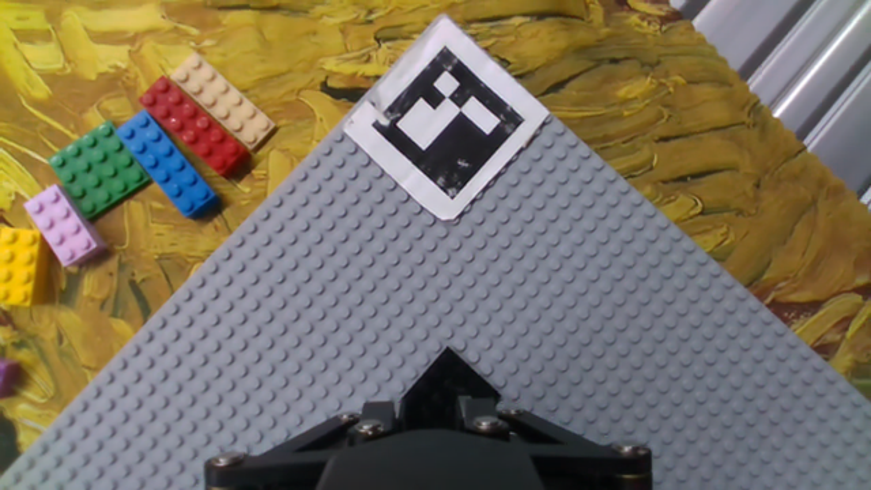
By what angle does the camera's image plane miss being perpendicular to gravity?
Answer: 4°.
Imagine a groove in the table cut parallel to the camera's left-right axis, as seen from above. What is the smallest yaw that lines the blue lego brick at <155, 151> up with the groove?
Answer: 50°.
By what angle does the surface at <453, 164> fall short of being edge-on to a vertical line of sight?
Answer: 90°.
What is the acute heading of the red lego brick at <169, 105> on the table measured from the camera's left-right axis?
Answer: 43°.
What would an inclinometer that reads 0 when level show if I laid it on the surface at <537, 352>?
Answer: 1°.
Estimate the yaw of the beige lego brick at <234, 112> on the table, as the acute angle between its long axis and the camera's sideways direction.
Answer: 42°.
